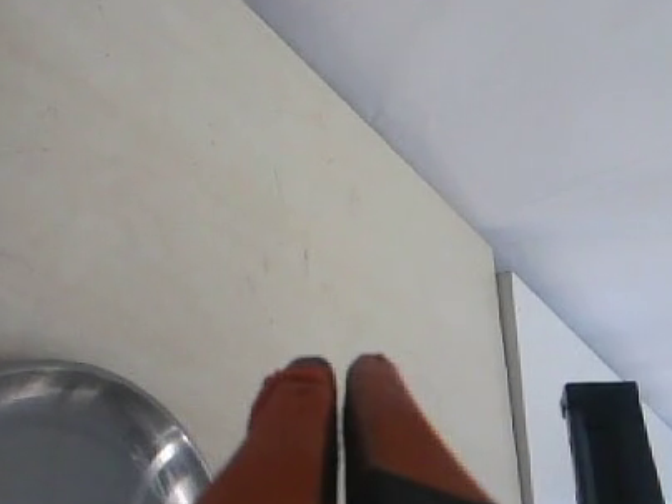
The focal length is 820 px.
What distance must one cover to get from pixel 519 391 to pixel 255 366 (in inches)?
22.39

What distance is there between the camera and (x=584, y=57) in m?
0.77

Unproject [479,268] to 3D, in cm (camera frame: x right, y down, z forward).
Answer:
(18.7, 2.1, 107.0)

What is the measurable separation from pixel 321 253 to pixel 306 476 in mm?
598

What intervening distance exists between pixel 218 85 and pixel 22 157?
21.1 cm

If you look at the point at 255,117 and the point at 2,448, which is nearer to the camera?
the point at 2,448

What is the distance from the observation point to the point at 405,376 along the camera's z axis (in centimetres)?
77.7

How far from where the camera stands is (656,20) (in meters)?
0.73

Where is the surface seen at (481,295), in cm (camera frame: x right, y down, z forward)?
(18.5, 5.5, 104.9)

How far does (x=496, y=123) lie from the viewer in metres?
0.87

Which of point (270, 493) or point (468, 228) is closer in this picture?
point (270, 493)

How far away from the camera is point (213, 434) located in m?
0.50

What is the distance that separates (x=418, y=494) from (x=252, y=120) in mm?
566

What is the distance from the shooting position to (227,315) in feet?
1.78

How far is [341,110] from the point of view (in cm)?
79.3

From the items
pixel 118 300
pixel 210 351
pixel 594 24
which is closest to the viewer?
pixel 118 300

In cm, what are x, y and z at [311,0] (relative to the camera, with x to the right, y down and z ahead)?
(-2.1, -22.3, 71.3)

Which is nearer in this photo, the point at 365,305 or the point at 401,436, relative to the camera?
the point at 401,436

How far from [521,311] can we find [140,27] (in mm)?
739

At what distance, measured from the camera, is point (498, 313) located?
109.2 cm

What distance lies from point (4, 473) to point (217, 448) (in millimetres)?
158

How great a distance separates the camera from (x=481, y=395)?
95.2cm

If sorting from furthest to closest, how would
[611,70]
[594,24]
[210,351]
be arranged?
[611,70], [594,24], [210,351]
